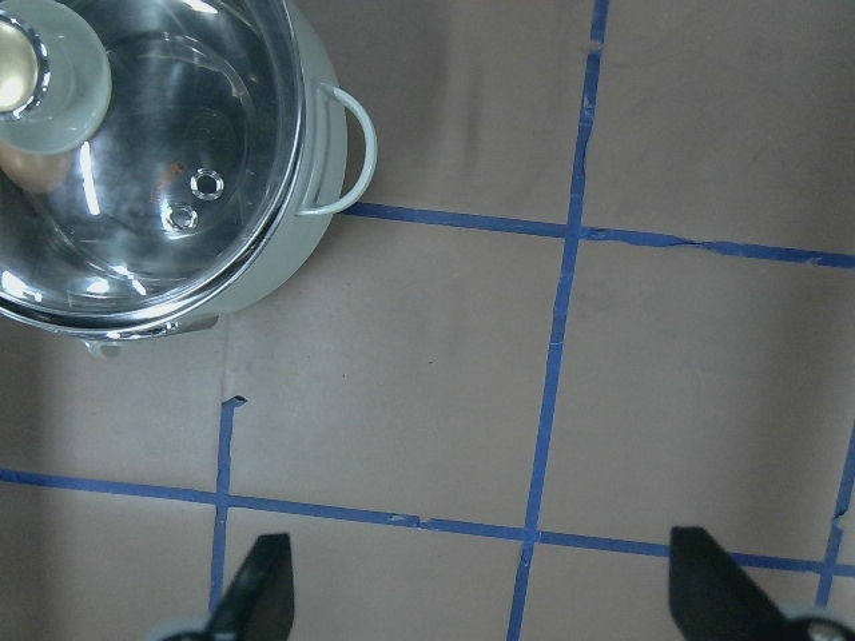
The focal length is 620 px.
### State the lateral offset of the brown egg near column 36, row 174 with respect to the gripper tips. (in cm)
About 26.3 cm to the left.

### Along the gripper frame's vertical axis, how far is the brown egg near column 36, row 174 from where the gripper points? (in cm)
Go 12.4 cm up.

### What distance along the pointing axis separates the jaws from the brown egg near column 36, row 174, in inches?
Something like 9.8 in.

